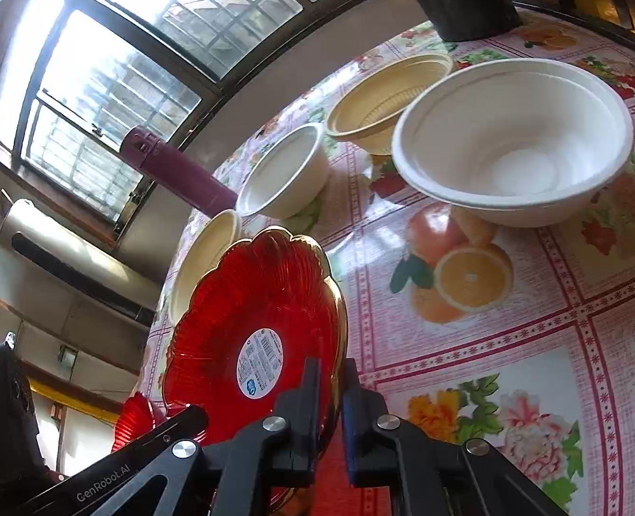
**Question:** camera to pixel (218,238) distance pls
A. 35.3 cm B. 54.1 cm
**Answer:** A

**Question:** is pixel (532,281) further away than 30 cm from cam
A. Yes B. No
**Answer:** B

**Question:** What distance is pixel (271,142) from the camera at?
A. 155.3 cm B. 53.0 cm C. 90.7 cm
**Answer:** B

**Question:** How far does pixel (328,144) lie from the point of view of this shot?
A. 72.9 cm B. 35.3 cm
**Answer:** B

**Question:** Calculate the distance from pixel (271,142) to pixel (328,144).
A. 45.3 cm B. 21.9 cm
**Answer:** B

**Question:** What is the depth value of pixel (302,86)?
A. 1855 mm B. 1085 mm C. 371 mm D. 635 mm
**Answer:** B

